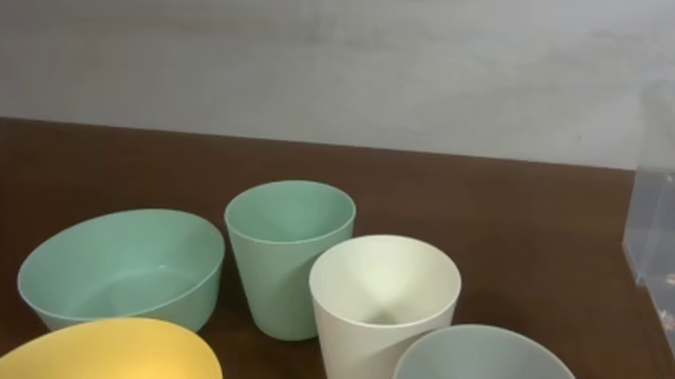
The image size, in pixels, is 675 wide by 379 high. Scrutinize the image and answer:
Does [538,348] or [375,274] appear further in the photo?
[375,274]

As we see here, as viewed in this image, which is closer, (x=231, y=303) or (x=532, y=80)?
(x=231, y=303)

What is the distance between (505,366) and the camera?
23.7cm

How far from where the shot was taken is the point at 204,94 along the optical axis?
0.650m

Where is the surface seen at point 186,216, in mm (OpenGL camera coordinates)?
(-107, -20, -403)

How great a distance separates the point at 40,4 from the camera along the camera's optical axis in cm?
64.5

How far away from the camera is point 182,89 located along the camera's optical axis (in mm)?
653

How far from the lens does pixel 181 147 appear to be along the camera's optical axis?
635 mm

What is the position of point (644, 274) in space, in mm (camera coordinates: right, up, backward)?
(231, -64, -382)

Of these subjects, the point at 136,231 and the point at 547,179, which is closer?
the point at 136,231

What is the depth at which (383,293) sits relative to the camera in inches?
12.59

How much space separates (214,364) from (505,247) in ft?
0.888

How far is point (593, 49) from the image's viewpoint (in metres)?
0.536

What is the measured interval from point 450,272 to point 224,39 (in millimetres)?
430

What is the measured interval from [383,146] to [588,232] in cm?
25.5

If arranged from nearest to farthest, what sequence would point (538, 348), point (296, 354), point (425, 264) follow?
point (538, 348) → point (425, 264) → point (296, 354)

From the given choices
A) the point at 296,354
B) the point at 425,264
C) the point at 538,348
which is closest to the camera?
the point at 538,348

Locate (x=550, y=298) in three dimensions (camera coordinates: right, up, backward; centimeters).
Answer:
(15.8, -8.0, -38.5)

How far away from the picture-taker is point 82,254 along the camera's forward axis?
390 millimetres

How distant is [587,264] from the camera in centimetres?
42.0

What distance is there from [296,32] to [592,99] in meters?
0.323

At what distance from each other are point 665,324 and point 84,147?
0.597m

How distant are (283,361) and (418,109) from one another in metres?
0.353
